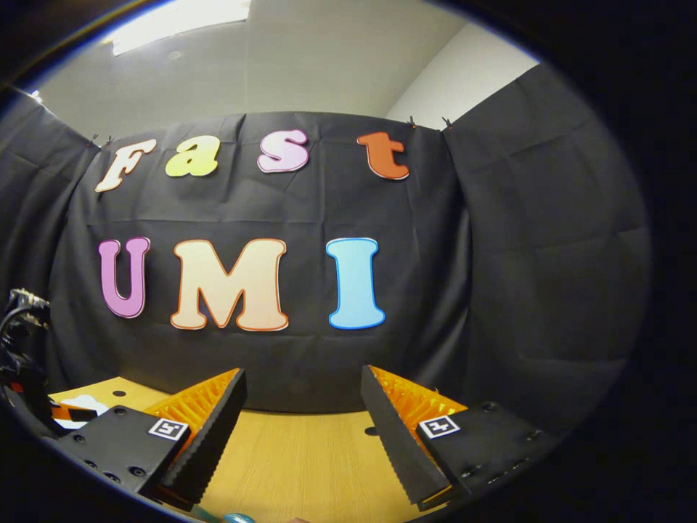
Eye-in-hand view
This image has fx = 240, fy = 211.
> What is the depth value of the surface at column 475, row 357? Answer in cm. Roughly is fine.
69 cm
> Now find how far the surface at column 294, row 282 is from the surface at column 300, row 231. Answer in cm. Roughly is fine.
19 cm
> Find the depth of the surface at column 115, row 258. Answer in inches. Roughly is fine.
20 in
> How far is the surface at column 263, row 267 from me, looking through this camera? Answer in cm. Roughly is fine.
66 cm
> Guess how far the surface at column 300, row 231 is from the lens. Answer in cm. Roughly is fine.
72 cm
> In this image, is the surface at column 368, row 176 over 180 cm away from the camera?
No
